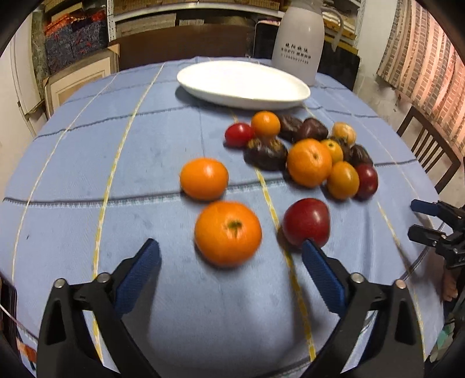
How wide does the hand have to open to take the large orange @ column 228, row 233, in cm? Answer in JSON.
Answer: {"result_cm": 4.4}
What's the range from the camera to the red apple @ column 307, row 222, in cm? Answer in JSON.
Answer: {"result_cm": 11.4}
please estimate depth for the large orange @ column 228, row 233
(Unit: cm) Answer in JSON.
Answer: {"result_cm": 10.2}
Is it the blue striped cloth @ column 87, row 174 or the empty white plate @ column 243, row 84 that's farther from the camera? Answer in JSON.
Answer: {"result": "empty white plate"}
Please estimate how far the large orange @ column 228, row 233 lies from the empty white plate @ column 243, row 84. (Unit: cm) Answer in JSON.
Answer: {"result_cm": 34.0}
